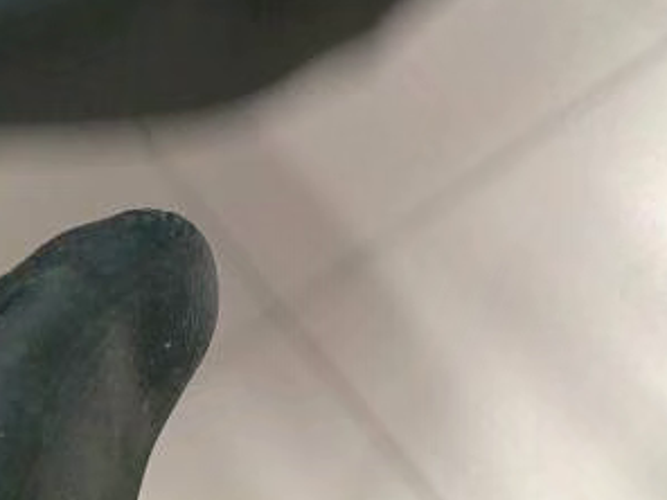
Find the distance between the spot at [7, 411] and the camera. In centimeters, please. No need to be exact. Tell me briefly.
Answer:
Roughly 7 cm.
Find the distance between the spot at [16, 332] and the camera. In centimeters, please. No need to be exact. Tell me briefly.
Answer:
Roughly 7 cm.
Find the distance between the spot at [463, 298] and the camera. In centimeters, please. No need to be exact. Tell me briefly.
Answer:
Roughly 81 cm.
Find the distance between the spot at [519, 334] and the camera. In centimeters, please. No need to be exact. Tell me briefly.
Answer:
Roughly 79 cm.
Find the distance between the spot at [643, 165] and the camera. In centimeters, please. No need to be exact. Tell me briefly.
Answer:
Roughly 80 cm.
Find the distance between the spot at [397, 273] and the camera. In centimeters, please. No need to be exact. Tell me briefly.
Answer:
Roughly 82 cm.
depth of the spot at [93, 298]
In centimeters, please. No need to be exact. Tell me briefly.
Answer:
Roughly 8 cm.
How far is the spot at [397, 273] to the spot at [519, 334]? In centimeters, please. No need to be exact. Tell me briefly.
Answer:
Estimated: 12 cm.
